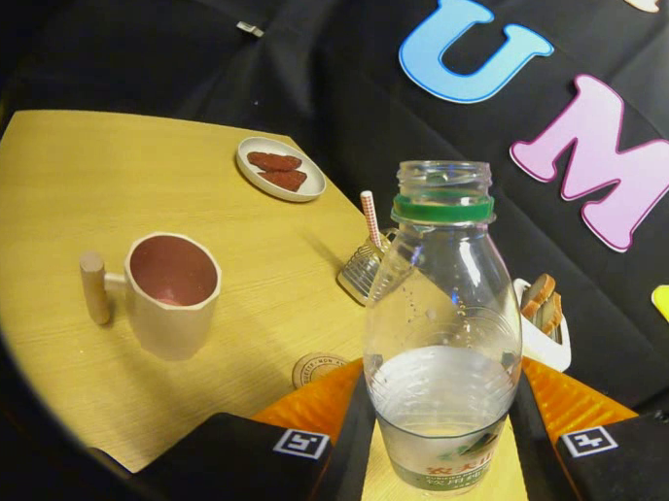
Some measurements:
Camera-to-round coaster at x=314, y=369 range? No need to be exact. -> 33 cm
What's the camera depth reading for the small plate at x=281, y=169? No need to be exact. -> 64 cm
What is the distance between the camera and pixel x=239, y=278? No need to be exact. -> 39 cm
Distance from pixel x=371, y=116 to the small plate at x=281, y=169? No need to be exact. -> 26 cm
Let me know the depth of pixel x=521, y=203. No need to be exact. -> 55 cm
